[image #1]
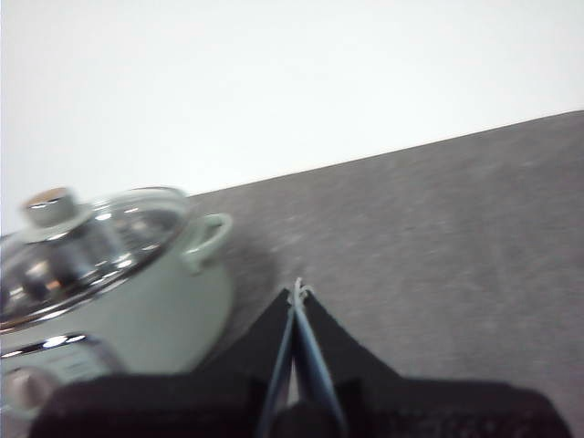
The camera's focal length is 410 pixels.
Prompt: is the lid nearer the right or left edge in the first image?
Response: left

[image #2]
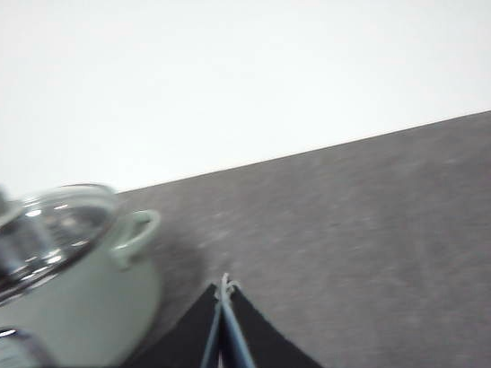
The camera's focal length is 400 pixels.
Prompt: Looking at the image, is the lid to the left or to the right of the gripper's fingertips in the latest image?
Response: left

